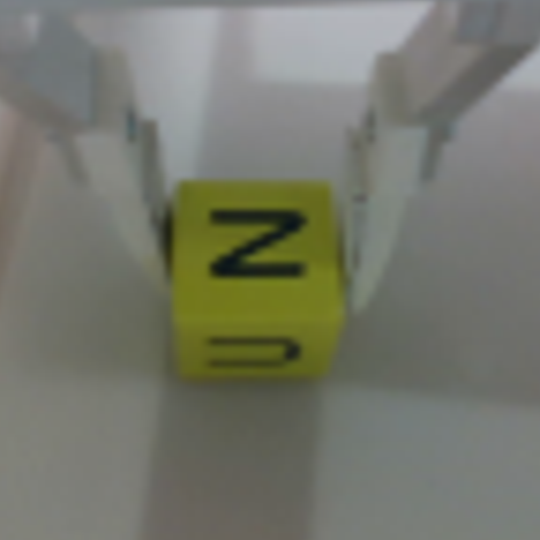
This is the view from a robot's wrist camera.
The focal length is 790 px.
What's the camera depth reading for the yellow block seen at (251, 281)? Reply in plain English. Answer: The yellow block seen at (251, 281) lies at roughly 16.8 cm from the camera.
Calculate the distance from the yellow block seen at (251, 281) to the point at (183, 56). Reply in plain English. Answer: The Euclidean distance from the yellow block seen at (251, 281) to the point at (183, 56) measures 9.3 cm.
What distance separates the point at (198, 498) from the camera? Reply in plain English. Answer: The camera sees the point at (198, 498) at a depth of 17.6 cm.
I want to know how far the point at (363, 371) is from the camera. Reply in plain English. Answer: The point at (363, 371) lies at roughly 18.9 cm from the camera.
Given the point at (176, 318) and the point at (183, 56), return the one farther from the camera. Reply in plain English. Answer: Depth comparison of the point at (176, 318) and the point at (183, 56): the farther is the point at (183, 56).
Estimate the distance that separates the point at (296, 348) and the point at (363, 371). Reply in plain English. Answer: The point at (363, 371) lies at a distance from the point at (296, 348) of about 2.8 cm.
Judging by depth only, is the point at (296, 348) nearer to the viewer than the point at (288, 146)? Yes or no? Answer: yes
